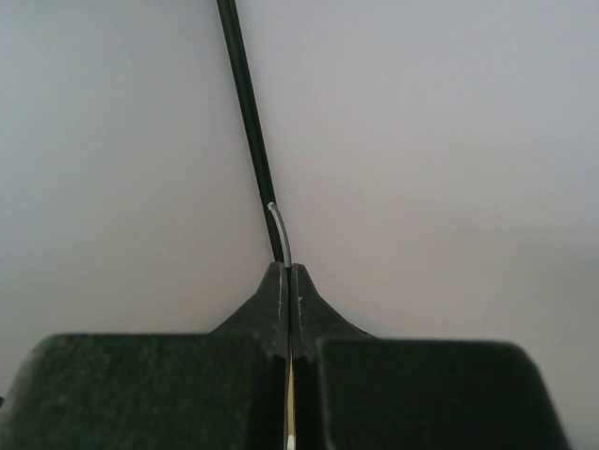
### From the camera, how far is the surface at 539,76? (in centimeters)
43.2 centimeters.

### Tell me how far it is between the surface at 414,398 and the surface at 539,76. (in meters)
0.521 meters.

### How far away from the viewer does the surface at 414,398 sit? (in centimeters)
3.0 centimeters.

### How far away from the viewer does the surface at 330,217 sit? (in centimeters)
85.8 centimeters.

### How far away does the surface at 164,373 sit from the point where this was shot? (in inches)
1.2 inches.

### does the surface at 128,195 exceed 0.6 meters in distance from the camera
Yes.

